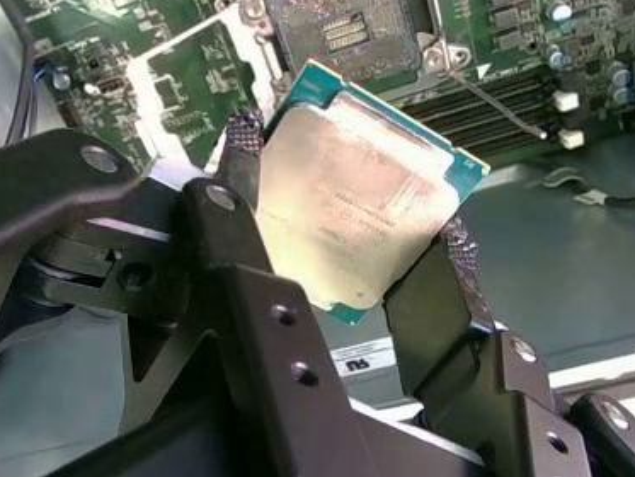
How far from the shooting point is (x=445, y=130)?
33.2 centimetres

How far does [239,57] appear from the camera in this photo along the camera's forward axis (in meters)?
0.30

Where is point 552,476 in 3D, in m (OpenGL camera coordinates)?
(0.030, -0.031, -0.087)

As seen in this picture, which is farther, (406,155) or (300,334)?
(406,155)

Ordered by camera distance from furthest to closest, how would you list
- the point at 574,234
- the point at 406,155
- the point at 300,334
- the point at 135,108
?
the point at 135,108
the point at 574,234
the point at 406,155
the point at 300,334

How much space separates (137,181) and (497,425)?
6.6cm

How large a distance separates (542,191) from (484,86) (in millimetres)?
58

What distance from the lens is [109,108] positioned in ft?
1.07

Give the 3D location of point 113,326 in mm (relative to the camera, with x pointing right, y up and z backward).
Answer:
(-106, -45, -344)

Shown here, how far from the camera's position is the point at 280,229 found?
0.485 ft

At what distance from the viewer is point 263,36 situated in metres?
0.30

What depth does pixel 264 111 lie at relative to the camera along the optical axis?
0.32 meters

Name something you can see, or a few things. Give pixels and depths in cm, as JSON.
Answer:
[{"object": "socket", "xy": [344, 21], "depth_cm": 30.3}, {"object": "chip", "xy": [368, 200], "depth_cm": 14.4}]

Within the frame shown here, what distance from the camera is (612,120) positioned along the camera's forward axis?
1.093ft

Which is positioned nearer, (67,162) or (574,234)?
(67,162)

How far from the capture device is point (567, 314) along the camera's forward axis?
10.13 inches

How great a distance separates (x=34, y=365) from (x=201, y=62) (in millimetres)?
172

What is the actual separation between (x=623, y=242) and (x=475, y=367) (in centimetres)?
18.8
